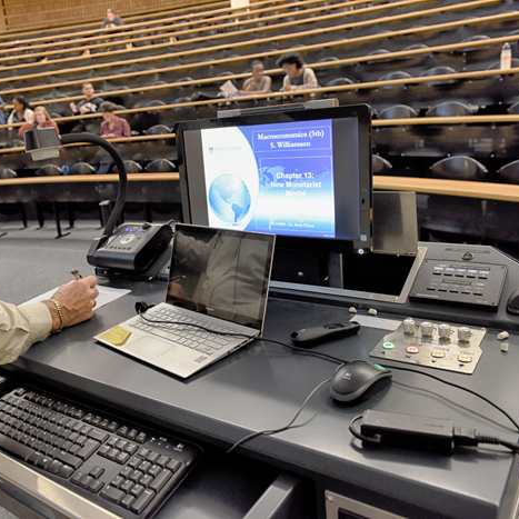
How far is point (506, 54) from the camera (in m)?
3.783
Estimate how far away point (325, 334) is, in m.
0.876
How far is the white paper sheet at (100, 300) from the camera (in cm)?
124.9
